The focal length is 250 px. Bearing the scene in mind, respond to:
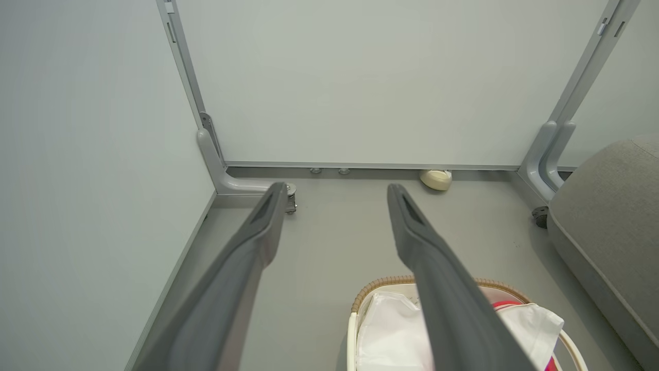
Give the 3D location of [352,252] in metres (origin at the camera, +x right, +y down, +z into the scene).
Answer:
(0.055, 0.185, 0.617)

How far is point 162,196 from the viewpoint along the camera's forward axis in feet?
1.454

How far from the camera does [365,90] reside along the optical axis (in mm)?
632

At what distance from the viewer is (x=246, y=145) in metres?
0.724

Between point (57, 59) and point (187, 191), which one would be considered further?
point (187, 191)

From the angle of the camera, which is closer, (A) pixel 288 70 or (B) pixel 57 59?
(B) pixel 57 59

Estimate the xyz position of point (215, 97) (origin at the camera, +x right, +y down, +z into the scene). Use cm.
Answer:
(-29.0, -20.2, 63.4)

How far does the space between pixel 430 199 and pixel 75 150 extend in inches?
30.70

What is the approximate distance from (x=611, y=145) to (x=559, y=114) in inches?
9.78

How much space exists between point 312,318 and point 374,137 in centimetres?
47.7

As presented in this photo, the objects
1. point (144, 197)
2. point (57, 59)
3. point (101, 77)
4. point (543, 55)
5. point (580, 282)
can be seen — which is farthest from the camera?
point (543, 55)

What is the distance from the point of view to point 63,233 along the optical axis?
26.4 cm

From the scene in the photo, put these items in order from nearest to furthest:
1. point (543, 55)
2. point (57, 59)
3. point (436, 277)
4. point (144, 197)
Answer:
point (436, 277) < point (57, 59) < point (144, 197) < point (543, 55)

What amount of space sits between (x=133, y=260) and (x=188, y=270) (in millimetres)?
219

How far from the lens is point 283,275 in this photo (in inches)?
22.34

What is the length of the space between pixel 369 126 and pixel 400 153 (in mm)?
136

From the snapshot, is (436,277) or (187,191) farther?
(187,191)

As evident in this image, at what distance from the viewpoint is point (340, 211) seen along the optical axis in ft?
2.362

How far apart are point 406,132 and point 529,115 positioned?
33.7 cm

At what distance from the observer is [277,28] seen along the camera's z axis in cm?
54.2

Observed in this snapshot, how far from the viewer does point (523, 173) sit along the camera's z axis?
76.9 centimetres

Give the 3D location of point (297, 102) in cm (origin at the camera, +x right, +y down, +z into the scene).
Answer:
(-8.3, -19.2, 64.8)

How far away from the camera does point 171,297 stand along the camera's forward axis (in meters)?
0.522
